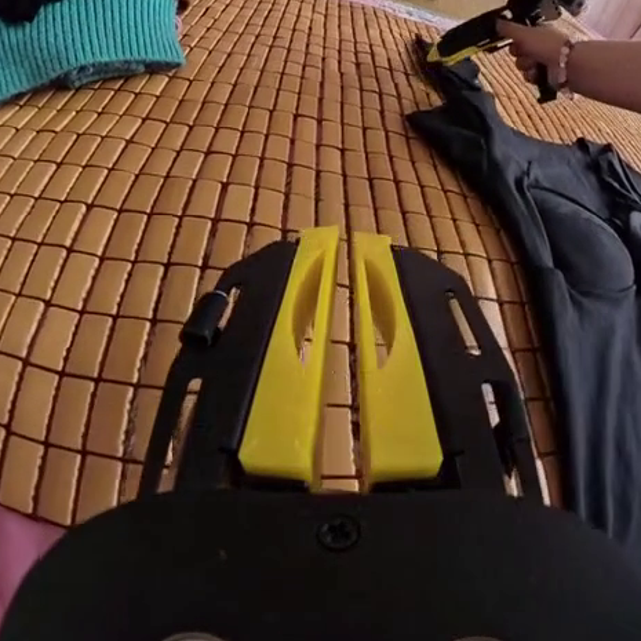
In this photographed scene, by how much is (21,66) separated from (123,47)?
4.67 inches

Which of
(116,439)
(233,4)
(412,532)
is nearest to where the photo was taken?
(412,532)

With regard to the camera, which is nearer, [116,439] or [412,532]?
[412,532]

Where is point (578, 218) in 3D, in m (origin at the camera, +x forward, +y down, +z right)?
(0.351, -0.098, 0.279)

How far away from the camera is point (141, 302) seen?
24.9cm

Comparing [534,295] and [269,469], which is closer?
[269,469]

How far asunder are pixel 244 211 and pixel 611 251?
1.216ft

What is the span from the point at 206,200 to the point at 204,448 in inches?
10.56

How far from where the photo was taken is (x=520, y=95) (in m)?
0.565

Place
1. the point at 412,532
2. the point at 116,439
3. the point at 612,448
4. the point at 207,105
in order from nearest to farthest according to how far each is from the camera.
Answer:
the point at 412,532
the point at 116,439
the point at 612,448
the point at 207,105

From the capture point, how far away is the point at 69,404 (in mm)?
211

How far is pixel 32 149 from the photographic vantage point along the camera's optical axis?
291mm

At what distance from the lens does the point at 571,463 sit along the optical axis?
24.2cm

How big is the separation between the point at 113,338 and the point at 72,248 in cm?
8.4

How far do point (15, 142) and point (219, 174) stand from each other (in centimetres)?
22.3

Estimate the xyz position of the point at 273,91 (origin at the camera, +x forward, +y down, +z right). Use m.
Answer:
(0.398, -0.262, -0.060)

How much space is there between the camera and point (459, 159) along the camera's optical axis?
0.386 metres

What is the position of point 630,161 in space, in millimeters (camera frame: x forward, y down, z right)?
(546, -271, 594)

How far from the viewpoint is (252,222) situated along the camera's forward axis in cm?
29.7

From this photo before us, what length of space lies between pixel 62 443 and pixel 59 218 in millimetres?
173

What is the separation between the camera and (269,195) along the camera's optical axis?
31.5 cm

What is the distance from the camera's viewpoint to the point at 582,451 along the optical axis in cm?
24.6
